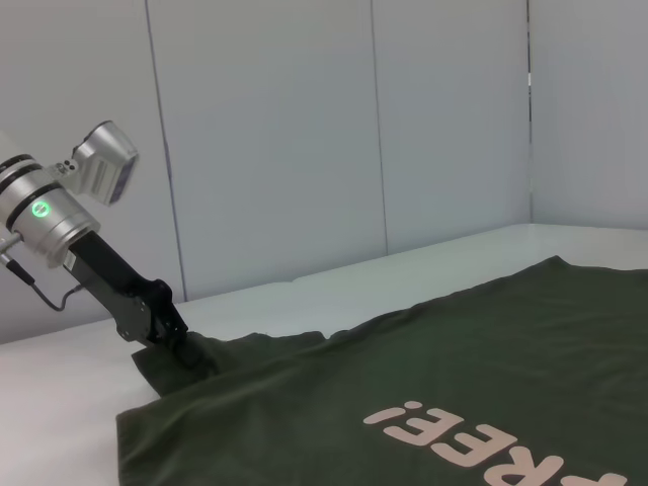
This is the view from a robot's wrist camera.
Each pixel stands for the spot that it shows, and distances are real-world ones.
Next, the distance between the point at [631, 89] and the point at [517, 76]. 23.3 centimeters
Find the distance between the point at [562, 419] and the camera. 42.3 centimeters
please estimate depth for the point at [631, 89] 107.5 centimeters
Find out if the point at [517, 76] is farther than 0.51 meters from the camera yes
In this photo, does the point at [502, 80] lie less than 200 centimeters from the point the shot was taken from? yes
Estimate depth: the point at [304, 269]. 101.0 centimeters
